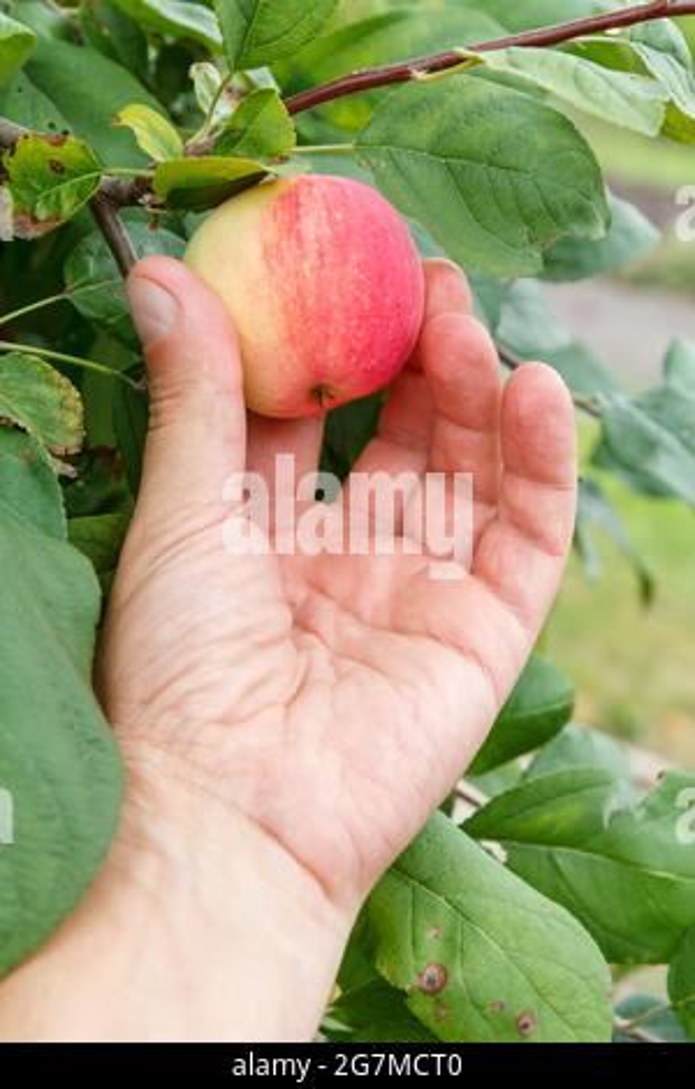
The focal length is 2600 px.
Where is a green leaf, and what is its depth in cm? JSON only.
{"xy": [485, 172], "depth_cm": 66.7}
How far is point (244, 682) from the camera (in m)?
0.64
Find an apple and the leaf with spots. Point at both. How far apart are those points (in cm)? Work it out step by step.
Apple: pixel (313, 290), depth ≈ 64.8 cm
Leaf with spots: pixel (483, 948), depth ≈ 64.9 cm
Difference in the image plane ≈ 16.9 cm
Depth difference = 64.9 − 64.8 = 0.1 cm
Straight-line distance = √(difference in the image plane² + depth difference²) = √(16.9² + 0.1²) = 16.9 cm
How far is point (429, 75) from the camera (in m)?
0.65
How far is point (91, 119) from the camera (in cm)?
71.3
